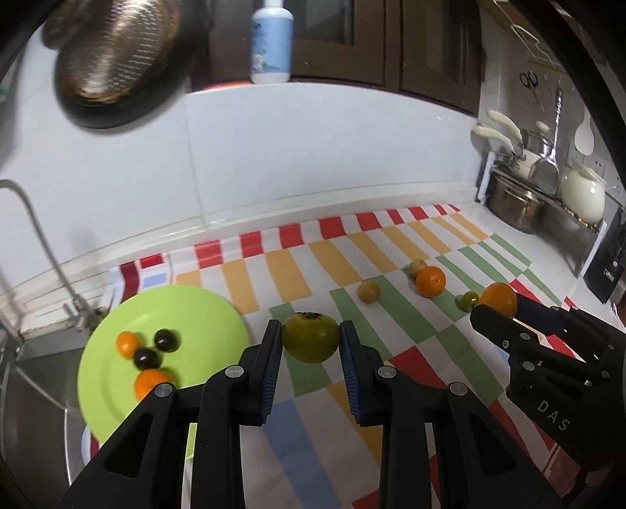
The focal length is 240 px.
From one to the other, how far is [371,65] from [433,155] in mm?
238

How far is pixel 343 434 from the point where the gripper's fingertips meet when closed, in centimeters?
11.6

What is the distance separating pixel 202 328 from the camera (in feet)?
0.785

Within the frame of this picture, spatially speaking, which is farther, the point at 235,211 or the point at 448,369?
the point at 235,211

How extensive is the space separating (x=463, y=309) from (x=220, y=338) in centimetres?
29.7

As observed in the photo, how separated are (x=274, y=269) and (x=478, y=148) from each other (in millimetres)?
631

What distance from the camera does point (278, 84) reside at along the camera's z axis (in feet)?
0.856

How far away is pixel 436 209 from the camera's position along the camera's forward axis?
19.28 inches

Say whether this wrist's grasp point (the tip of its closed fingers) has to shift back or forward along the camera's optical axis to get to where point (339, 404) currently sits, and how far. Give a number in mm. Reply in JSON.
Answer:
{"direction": "forward", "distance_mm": 57}

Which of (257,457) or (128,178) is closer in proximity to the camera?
(257,457)

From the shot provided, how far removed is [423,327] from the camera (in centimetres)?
25.3

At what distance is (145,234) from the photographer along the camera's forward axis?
30.7cm

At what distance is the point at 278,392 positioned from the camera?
0.197 meters

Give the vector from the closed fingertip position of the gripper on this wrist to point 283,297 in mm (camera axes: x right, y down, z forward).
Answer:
(-32, 3, 162)

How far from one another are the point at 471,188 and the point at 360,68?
454 mm

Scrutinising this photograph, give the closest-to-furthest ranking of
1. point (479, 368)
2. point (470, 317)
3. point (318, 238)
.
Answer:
point (470, 317)
point (479, 368)
point (318, 238)

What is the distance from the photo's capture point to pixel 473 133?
0.447 meters

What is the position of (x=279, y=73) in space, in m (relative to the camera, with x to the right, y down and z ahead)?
(-0.043, -0.273, 0.259)

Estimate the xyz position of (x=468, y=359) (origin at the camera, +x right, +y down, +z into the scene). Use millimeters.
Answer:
(177, 104, 212)

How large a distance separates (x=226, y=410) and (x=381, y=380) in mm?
48

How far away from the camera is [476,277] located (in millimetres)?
321

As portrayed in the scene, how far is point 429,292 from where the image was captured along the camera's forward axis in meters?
0.278

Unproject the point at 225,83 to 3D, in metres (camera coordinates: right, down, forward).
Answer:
(-0.126, -0.270, 0.264)

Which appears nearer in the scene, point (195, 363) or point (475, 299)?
point (195, 363)

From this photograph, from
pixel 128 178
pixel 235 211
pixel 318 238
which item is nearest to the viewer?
pixel 128 178

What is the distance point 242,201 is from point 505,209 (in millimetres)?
649

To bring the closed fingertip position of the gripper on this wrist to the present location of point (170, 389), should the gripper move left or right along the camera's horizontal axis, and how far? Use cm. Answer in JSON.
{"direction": "left", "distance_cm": 4.5}
